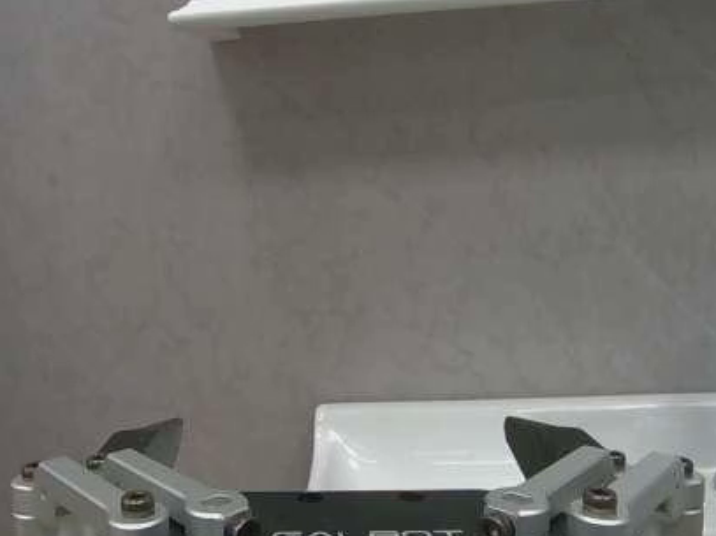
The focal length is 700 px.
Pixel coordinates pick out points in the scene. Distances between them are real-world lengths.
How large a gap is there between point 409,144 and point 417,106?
3.6 centimetres

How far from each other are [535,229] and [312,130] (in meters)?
0.232

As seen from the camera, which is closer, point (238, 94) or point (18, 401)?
point (238, 94)

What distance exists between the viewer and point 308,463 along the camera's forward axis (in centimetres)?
74.1

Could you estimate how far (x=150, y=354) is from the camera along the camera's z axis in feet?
2.360

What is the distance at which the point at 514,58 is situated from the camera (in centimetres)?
63.7

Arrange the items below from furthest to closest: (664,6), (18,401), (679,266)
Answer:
(18,401), (679,266), (664,6)

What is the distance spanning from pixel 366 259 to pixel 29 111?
1.199 feet

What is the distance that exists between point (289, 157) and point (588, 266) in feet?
1.002

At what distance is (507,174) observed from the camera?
0.662 metres

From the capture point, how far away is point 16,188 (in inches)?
26.89

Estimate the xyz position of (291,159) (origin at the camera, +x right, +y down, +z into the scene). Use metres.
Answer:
(-0.065, -0.105, 0.665)

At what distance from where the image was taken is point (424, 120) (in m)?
0.652

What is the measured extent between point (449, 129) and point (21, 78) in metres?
0.418

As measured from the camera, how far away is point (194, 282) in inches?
27.47

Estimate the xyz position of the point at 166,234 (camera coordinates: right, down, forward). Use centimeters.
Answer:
(-19.3, -3.4, 68.7)

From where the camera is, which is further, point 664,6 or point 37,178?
point 37,178

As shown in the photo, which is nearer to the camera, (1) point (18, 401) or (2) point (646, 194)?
(2) point (646, 194)

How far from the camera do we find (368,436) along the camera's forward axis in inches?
27.24

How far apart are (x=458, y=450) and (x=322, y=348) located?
0.167 m

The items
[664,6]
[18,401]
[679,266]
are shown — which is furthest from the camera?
[18,401]

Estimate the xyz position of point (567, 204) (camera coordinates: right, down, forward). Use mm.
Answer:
(196, -60, 667)

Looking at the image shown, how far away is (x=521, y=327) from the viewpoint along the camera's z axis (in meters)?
0.697
